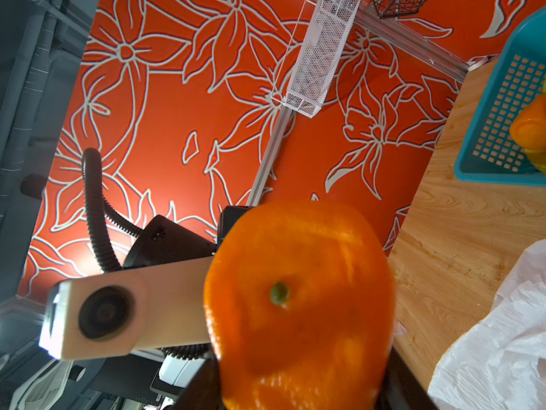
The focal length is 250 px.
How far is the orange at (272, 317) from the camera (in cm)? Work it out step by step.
True size ≈ 5.9 cm
Opposite edges: (206, 317), (394, 317)
Size in pixels = 394 - 206 = 188 px
Distance = focal length × true size / size in pixels = 250 × 5.9 / 188 = 7.8 cm
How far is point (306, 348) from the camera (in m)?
0.076
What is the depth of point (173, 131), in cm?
67.4
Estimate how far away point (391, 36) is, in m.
0.693
